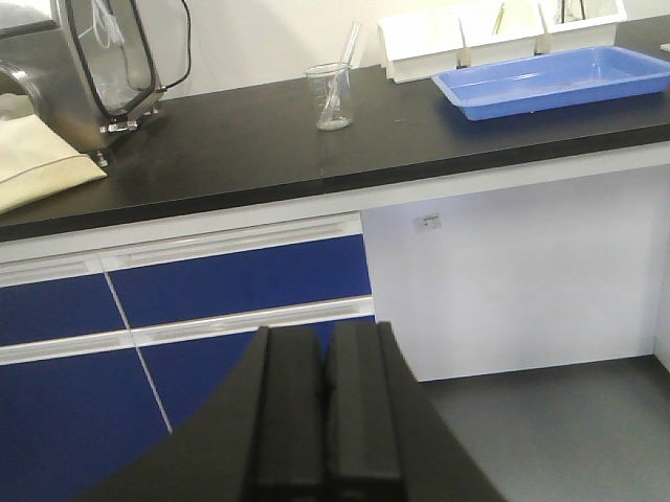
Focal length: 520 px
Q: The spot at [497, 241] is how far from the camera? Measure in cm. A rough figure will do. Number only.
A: 115
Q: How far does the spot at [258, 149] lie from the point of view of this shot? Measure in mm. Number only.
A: 851
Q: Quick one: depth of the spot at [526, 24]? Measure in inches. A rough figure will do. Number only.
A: 43
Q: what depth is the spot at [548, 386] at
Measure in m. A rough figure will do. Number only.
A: 1.25
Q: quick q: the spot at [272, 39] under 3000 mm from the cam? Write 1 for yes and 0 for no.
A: 1
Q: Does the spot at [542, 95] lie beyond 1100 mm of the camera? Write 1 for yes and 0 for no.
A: 0
